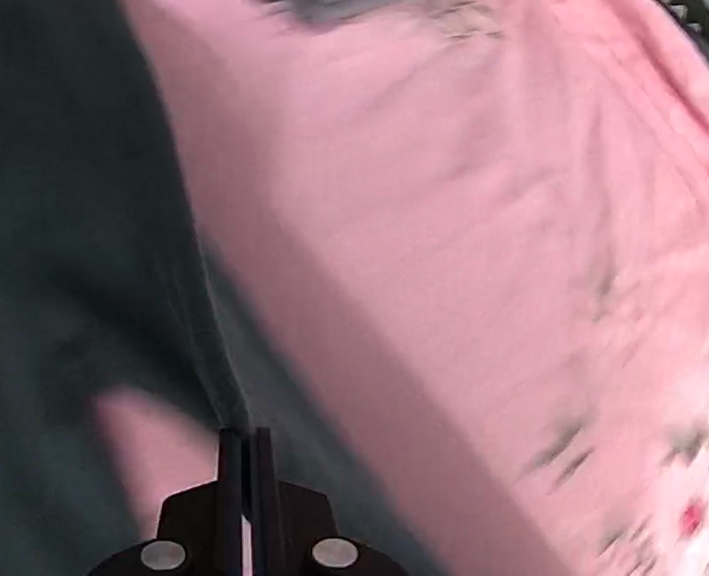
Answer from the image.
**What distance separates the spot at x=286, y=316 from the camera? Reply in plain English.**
The camera sees the spot at x=286, y=316 at a depth of 23.1 cm.

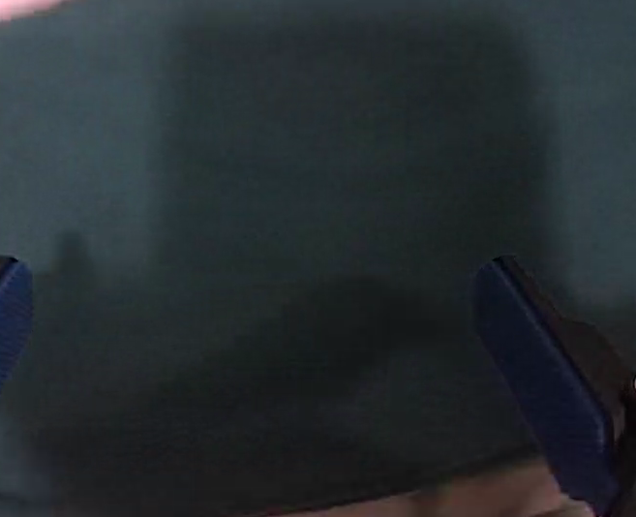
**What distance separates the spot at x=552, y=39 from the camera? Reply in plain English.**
The camera sees the spot at x=552, y=39 at a depth of 14.3 cm.

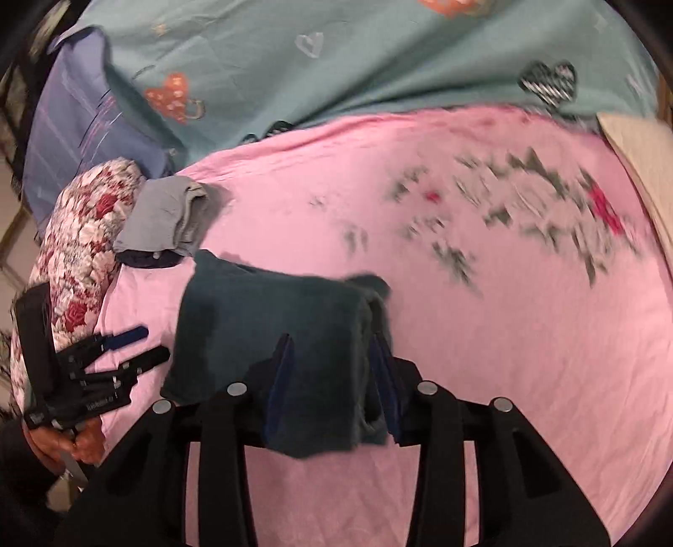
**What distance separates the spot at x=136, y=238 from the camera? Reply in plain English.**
The camera sees the spot at x=136, y=238 at a depth of 32.8 cm.

